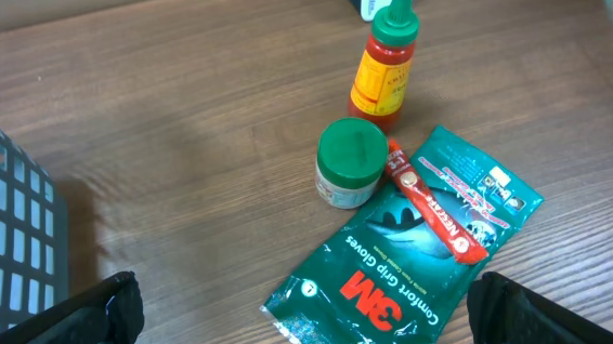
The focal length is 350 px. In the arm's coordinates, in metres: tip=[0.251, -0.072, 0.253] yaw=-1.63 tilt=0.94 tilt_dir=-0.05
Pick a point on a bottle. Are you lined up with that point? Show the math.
Bottle: at (376, 101)
Spot straight below the gripper: (311, 331)
Offset right in the picture ~ 0.066 m
Offset up in the picture ~ 0.217 m
Picture right, in the arm's axes = (cos(yaw), sin(yaw)) = (cos(-1.63), sin(-1.63)) = (-0.059, -0.998)
Picture up, in the arm's axes = (-sin(yaw), cos(yaw)) = (0.998, -0.059)
Move = offset right * picture right + offset up * picture up = 0.066 * (-0.059, -0.998) + 0.217 * (0.998, -0.059) = (0.213, -0.079) m
New position = tip + move = (0.251, -0.072) + (0.213, -0.079) = (0.464, -0.151) m
Length of the move = sqrt(0.213**2 + (-0.079)**2) = 0.227 m
Lined up (within 0.02 m)? 0.227 >= 0.02, so no
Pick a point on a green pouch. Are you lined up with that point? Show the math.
Green pouch: at (364, 304)
Spot straight below the gripper: (311, 331)
Offset right in the picture ~ 0.049 m
Offset up in the picture ~ 0.023 m
Picture right, in the arm's axes = (cos(yaw), sin(yaw)) = (cos(-1.63), sin(-1.63)) = (-0.059, -0.998)
Picture up, in the arm's axes = (-sin(yaw), cos(yaw)) = (0.998, -0.059)
Move = offset right * picture right + offset up * picture up = 0.049 * (-0.059, -0.998) + 0.023 * (0.998, -0.059) = (0.020, -0.050) m
New position = tip + move = (0.251, -0.072) + (0.020, -0.050) = (0.271, -0.122) m
Length of the move = sqrt(0.020**2 + (-0.050)**2) = 0.054 m
Lined up (within 0.02 m)? 0.054 >= 0.02, so no
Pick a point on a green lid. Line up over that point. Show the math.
Green lid: at (351, 153)
Spot straight below the gripper: (311, 331)
Offset right in the picture ~ 0.035 m
Offset up in the picture ~ 0.147 m
Picture right, in the arm's axes = (cos(yaw), sin(yaw)) = (cos(-1.63), sin(-1.63)) = (-0.059, -0.998)
Picture up, in the arm's axes = (-sin(yaw), cos(yaw)) = (0.998, -0.059)
Move = offset right * picture right + offset up * picture up = 0.035 * (-0.059, -0.998) + 0.147 * (0.998, -0.059) = (0.145, -0.044) m
New position = tip + move = (0.251, -0.072) + (0.145, -0.044) = (0.396, -0.116) m
Length of the move = sqrt(0.145**2 + (-0.044)**2) = 0.152 m
Lined up before moving (within 0.02 m)? 0.152 >= 0.02, so no
